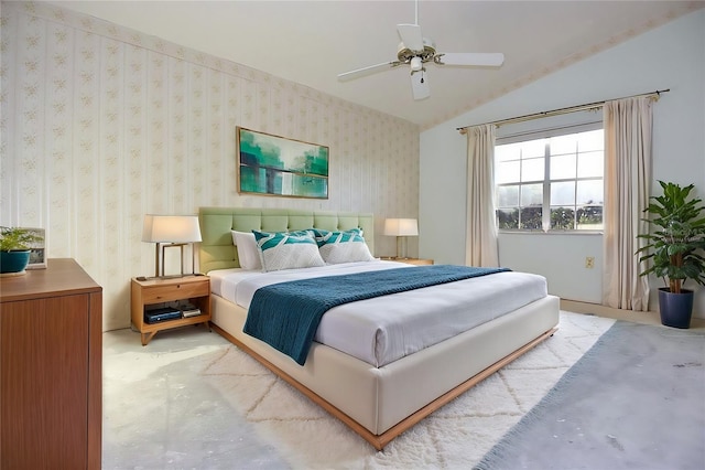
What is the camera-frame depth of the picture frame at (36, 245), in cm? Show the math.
Edges: (34, 227), (37, 268)
Physical size parallel to the image plane ≈ 20.8 cm
Size in pixels = √((37 − 34)² + (268 − 227)²) = 41 px
Focal length ≈ 350 px
Distance from the camera = focal length × physical size ÷ size in pixels = 350 × 20.8 ÷ 41 = 177.6 cm
